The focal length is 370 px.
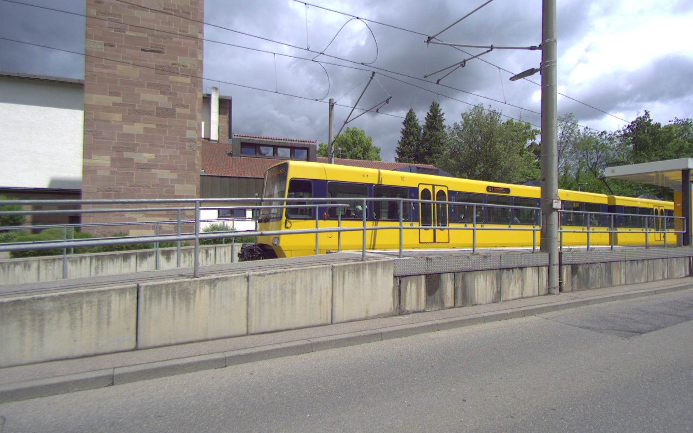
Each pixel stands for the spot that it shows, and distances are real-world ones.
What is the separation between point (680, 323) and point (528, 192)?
1133 cm

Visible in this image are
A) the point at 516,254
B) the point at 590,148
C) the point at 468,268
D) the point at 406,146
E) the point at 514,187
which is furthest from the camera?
the point at 590,148

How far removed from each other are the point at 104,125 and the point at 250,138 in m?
12.7

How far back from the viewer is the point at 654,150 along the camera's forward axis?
119 ft

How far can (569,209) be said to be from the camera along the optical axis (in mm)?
8512

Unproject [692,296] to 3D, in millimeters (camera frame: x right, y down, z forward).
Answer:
(7650, 1707, 8210)

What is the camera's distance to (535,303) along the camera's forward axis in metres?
6.74

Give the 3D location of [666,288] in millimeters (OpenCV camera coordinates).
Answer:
(8037, 1732, 9325)

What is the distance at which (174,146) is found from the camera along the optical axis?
63.2 ft

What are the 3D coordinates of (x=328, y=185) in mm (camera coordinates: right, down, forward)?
(-685, -1126, 14177)

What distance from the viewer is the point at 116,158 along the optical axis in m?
18.5

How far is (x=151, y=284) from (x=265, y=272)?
1.32 m

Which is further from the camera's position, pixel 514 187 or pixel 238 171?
pixel 238 171

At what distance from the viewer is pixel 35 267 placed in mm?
10590

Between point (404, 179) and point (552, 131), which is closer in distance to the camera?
point (552, 131)

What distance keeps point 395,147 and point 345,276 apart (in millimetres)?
44739

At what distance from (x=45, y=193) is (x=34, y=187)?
2.42 feet

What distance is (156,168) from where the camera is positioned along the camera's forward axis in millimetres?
19048

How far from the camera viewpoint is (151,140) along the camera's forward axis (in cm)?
1897

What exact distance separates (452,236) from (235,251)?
8.00 meters

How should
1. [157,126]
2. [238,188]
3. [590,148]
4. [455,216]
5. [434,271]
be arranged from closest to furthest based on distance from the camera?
[434,271] < [455,216] < [157,126] < [238,188] < [590,148]

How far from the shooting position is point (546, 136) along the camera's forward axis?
7.99 m

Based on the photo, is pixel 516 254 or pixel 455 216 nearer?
pixel 516 254
